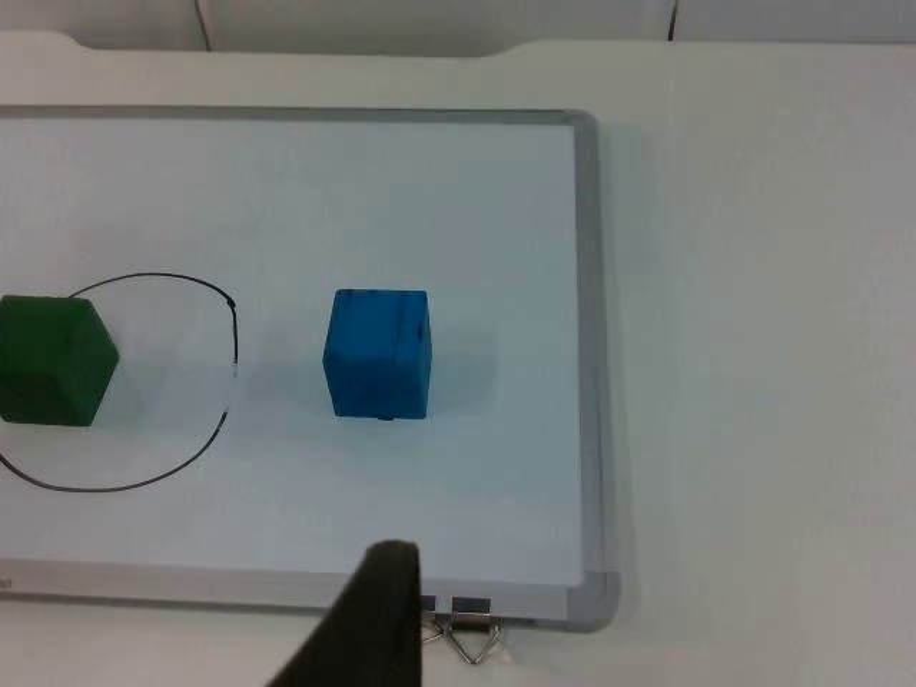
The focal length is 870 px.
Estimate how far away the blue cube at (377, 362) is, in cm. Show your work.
Physical size ≈ 6.9 cm
Opposite edges: (377, 289), (377, 418)
Apparent size = 418 - 289 = 129 px
Depth = focal length * physical size / apparent size = 870 * 6.9 / 129 = 46.5 cm
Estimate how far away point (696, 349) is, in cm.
49.7
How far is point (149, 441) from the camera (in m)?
0.468
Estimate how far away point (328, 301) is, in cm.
52.8
